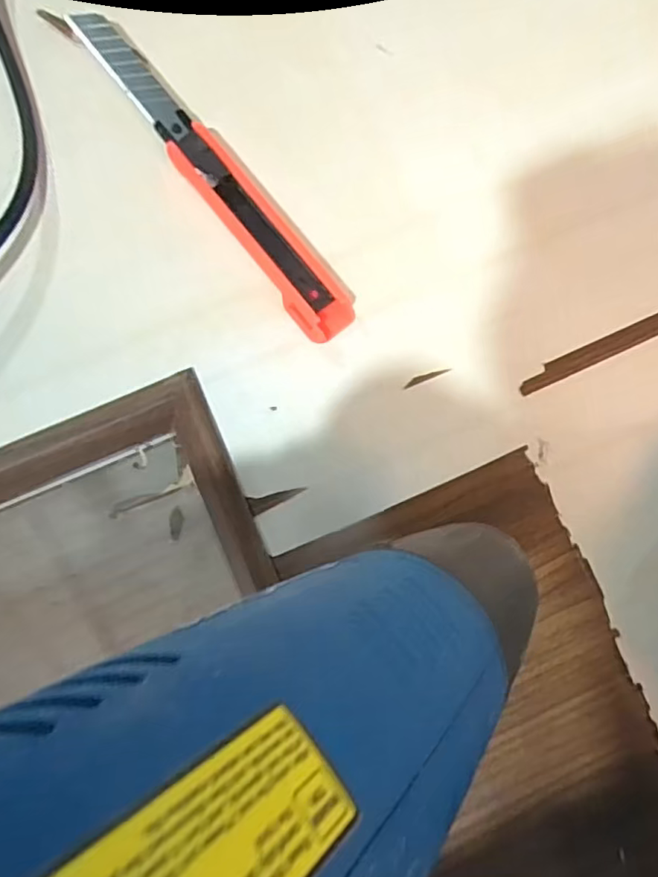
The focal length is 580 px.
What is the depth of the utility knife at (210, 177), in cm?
32.8
